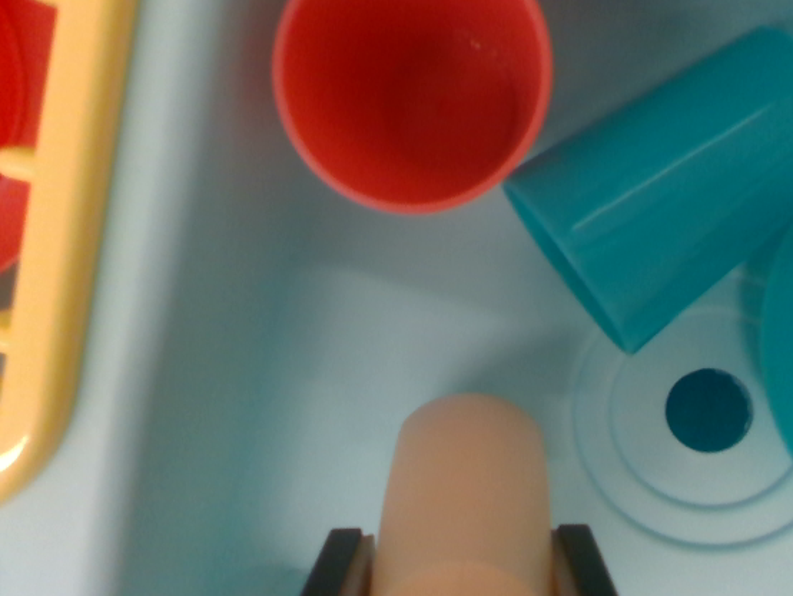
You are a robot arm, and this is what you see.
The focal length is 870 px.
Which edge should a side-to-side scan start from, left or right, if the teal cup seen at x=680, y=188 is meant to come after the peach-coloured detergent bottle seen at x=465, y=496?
Left
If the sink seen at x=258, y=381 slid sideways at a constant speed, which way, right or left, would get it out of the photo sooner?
Left
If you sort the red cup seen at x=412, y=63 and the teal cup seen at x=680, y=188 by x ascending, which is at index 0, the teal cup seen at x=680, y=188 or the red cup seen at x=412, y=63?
The red cup
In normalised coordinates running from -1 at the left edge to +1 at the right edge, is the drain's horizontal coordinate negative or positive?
Positive
